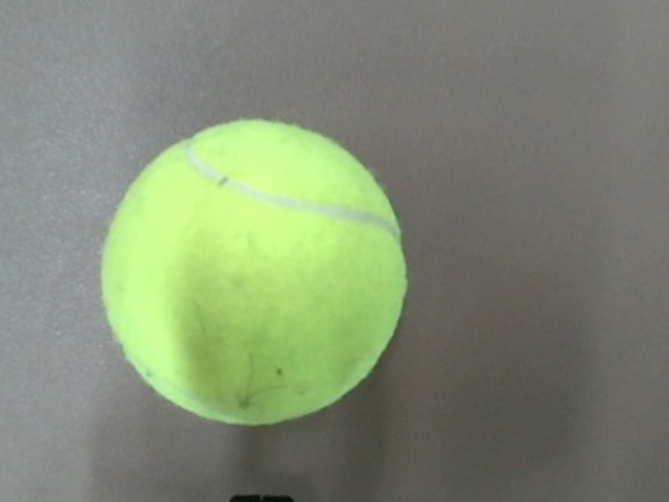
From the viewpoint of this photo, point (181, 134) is 17 centimeters away.
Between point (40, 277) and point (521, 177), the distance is 13 centimeters.
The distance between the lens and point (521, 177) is 19 centimeters.
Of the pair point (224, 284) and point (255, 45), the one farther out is point (255, 45).
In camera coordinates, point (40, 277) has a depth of 17 centimeters.
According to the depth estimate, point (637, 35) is 19 centimeters from the camera.
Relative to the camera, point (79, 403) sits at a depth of 17 centimeters.
